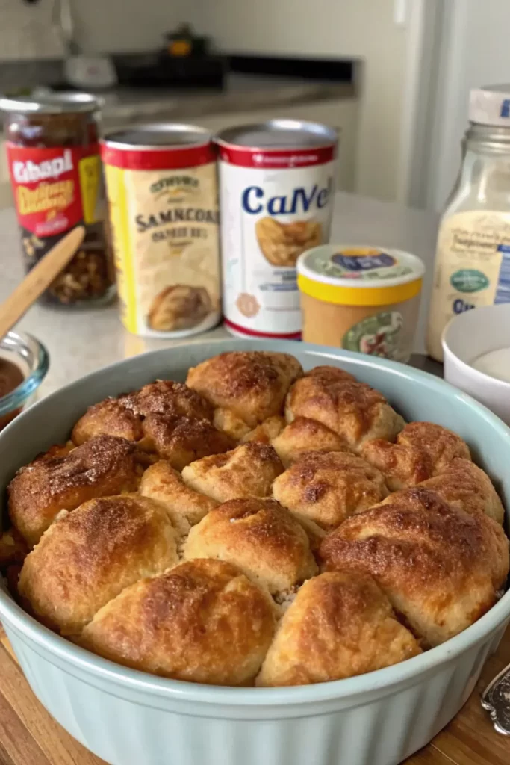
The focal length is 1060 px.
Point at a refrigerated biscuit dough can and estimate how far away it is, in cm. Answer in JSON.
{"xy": [272, 219], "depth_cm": 65.9}
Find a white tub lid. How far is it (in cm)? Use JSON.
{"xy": [359, 265], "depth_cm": 62.5}
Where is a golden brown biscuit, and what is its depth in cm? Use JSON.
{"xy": [187, 626], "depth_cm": 42.9}
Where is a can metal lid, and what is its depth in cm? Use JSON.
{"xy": [278, 134], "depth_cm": 68.1}
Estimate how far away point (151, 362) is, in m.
0.573
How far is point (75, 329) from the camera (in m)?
0.749
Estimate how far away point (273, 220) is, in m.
0.659
